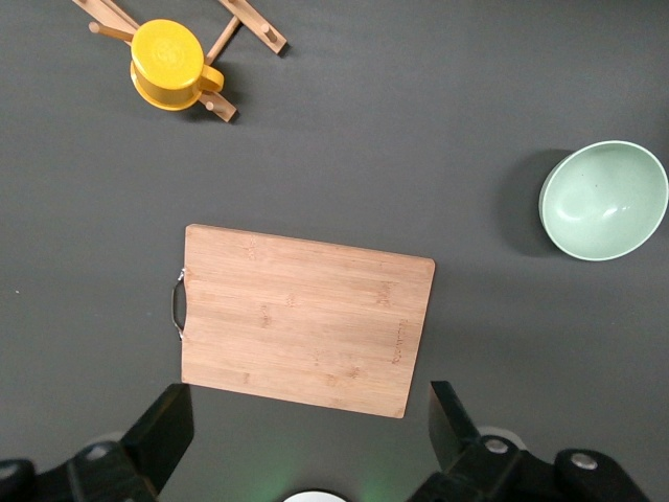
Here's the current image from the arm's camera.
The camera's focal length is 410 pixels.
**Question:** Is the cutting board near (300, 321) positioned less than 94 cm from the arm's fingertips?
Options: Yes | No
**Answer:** Yes

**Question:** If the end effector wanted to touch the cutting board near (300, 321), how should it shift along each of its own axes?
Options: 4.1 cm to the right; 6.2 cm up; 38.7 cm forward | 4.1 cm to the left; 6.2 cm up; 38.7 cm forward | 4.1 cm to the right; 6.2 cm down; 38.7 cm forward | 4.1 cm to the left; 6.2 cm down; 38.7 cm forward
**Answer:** 4.1 cm to the left; 6.2 cm down; 38.7 cm forward

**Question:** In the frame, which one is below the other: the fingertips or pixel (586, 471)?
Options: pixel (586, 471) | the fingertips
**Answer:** pixel (586, 471)

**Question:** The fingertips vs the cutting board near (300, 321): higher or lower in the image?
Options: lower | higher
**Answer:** lower

